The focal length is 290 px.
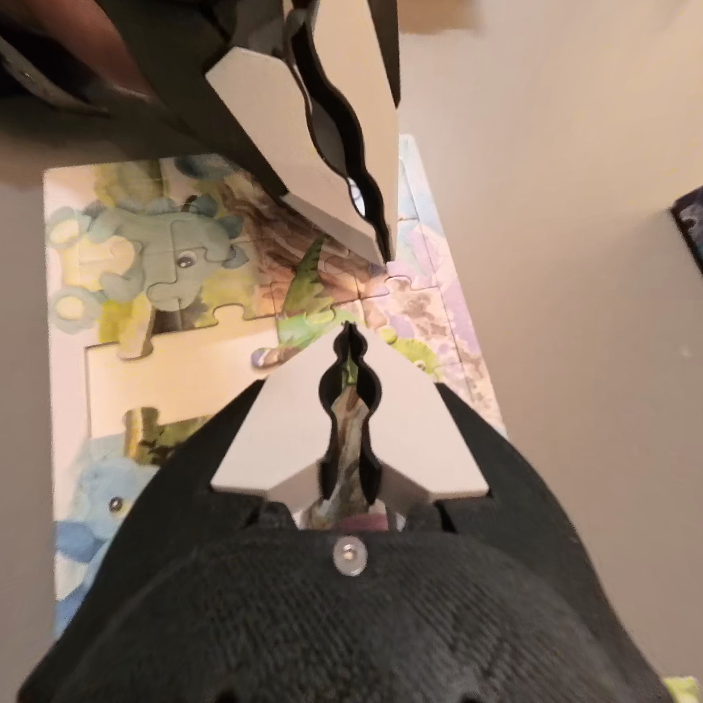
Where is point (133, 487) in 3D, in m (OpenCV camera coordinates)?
(-0.101, 0.063, 0.136)

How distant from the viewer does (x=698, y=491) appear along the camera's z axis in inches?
6.21

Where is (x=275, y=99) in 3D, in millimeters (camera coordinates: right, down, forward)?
(-27, -87, 102)

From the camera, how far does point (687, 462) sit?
161 mm

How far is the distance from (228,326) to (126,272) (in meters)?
0.062

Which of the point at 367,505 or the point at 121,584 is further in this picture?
the point at 367,505

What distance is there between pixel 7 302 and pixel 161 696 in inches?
7.81

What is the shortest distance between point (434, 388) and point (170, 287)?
14.6 centimetres

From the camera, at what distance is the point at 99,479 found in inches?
5.34

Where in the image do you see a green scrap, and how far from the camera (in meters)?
(684, 692), 0.136 meters

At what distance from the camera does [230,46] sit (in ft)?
0.304

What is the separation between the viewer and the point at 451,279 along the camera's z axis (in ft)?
0.570

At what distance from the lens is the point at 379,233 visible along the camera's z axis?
0.480ft

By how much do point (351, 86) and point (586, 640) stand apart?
0.159 meters

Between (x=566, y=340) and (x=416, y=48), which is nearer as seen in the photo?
(x=566, y=340)

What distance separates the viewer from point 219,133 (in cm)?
10.1

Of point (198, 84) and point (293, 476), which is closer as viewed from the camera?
point (293, 476)

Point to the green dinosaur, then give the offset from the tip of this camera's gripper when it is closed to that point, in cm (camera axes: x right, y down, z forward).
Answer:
[304,323], offset (-2.5, -0.1, 0.7)

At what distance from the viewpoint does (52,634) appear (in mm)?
122
